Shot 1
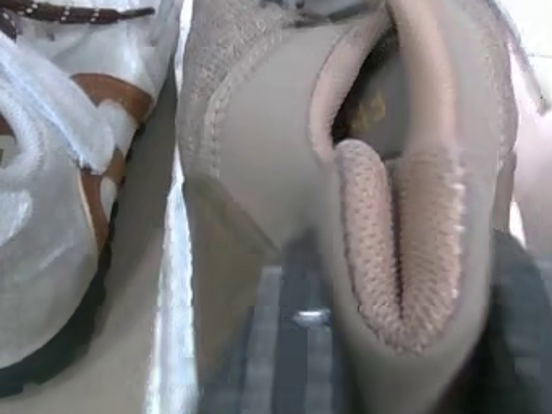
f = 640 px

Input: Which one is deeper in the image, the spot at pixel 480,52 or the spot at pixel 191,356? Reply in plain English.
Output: I think the spot at pixel 191,356.
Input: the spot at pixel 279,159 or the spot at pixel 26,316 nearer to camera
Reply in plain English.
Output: Should be the spot at pixel 279,159.
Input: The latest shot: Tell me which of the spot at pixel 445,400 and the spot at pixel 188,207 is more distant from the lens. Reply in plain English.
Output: The farther one is the spot at pixel 188,207.
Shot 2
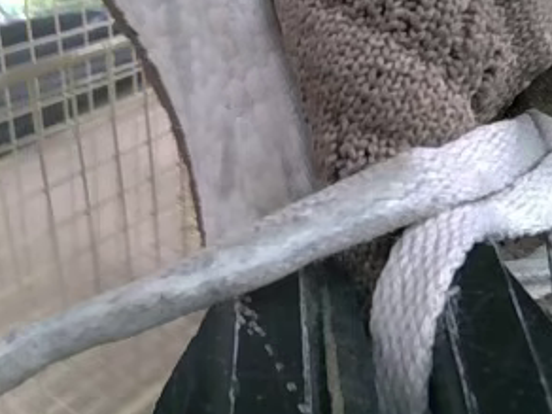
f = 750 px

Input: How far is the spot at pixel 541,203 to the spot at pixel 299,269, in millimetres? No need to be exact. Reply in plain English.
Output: It's about 27 millimetres.
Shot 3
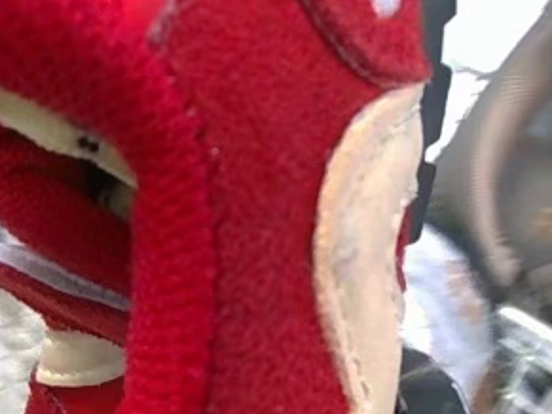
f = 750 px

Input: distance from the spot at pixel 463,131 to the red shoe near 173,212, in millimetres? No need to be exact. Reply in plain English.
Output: About 159 millimetres.
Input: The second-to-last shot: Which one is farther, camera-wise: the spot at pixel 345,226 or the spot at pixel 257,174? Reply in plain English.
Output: That's the spot at pixel 257,174.
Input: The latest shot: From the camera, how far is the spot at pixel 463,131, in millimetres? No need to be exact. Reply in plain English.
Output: Maybe 199 millimetres.
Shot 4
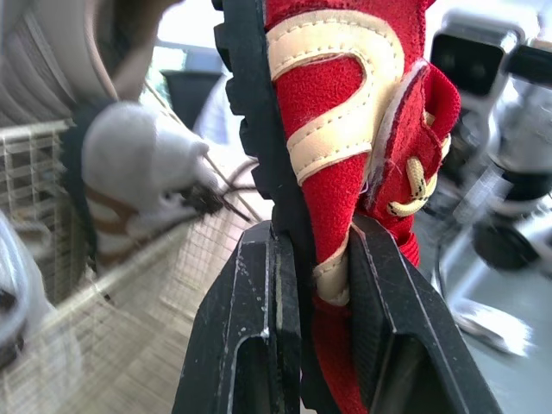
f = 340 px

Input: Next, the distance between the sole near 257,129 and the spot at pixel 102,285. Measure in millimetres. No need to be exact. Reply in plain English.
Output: That's roughly 137 millimetres.
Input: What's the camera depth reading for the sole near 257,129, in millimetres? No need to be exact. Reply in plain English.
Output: The camera is 75 millimetres from the sole near 257,129.
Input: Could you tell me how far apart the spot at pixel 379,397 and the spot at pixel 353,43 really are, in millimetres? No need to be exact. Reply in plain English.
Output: I'd say 70 millimetres.
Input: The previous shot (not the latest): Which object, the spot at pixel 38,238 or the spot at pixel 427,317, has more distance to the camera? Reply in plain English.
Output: The spot at pixel 427,317 is further away.
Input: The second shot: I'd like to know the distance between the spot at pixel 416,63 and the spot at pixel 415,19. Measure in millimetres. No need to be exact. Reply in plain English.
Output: I get 4 millimetres.
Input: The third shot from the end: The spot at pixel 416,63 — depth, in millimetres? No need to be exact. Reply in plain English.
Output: I'd estimate 76 millimetres.
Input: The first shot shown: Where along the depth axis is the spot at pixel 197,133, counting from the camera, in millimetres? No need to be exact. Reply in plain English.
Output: Maybe 117 millimetres.
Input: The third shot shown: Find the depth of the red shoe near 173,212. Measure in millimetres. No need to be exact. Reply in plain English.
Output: Roughly 52 millimetres.
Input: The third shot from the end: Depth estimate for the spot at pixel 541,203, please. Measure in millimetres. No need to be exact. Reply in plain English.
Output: That's 77 millimetres.
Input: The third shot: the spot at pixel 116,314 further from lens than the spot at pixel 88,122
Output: Yes
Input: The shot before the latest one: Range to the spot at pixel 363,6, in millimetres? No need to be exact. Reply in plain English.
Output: Approximately 61 millimetres.
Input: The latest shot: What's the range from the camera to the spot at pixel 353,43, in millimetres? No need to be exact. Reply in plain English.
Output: Close to 70 millimetres.
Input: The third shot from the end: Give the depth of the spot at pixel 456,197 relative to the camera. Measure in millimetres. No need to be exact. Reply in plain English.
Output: The spot at pixel 456,197 sits about 71 millimetres away.
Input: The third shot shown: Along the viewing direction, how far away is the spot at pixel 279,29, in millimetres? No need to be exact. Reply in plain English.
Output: Its depth is about 56 millimetres.
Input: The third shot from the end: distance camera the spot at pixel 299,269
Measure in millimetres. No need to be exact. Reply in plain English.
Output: That's 71 millimetres.
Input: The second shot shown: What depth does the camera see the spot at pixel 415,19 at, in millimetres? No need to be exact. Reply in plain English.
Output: It's about 75 millimetres away.
